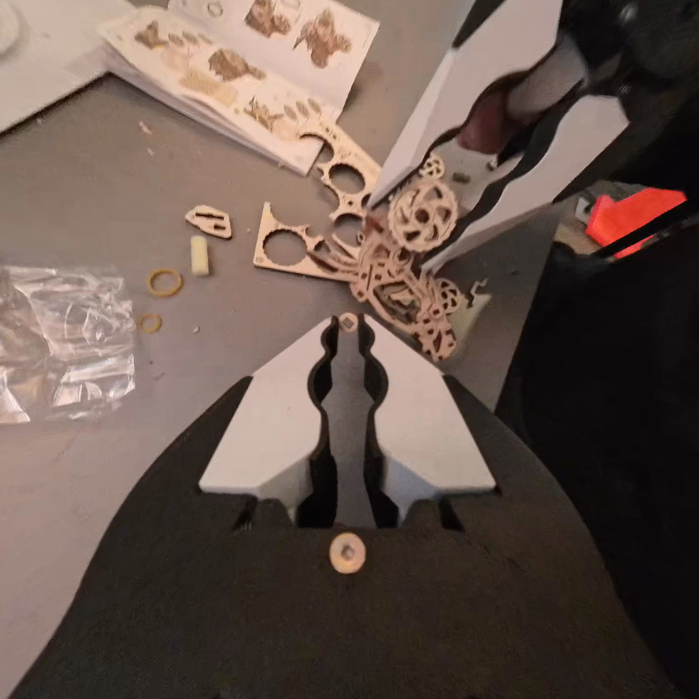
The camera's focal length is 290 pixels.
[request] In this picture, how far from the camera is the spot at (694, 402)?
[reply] 5.9 in.
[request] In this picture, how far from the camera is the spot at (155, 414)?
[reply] 6.7 in.
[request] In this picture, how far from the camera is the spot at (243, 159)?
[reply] 9.2 in.
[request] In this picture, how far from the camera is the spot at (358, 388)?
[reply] 8.2 in.
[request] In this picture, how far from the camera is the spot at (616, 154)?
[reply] 5.1 in.
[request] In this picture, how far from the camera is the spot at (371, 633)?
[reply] 1.6 in.
